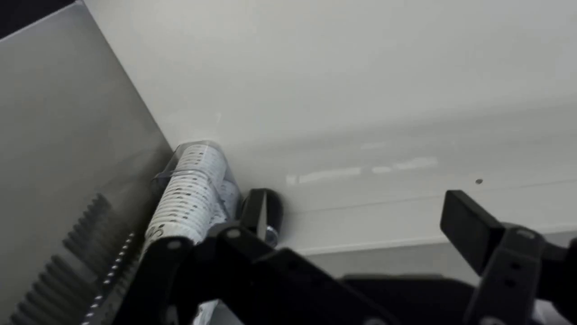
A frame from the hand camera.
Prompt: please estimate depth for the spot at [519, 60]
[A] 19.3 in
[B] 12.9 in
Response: A

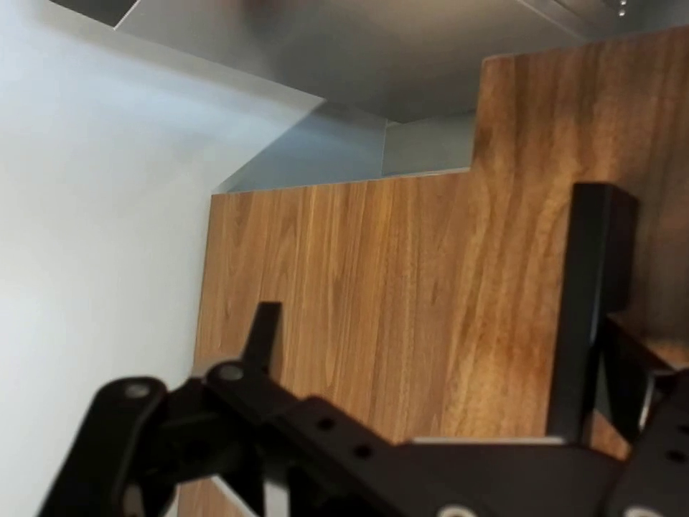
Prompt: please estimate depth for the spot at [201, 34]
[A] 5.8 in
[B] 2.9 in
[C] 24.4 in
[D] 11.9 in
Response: C

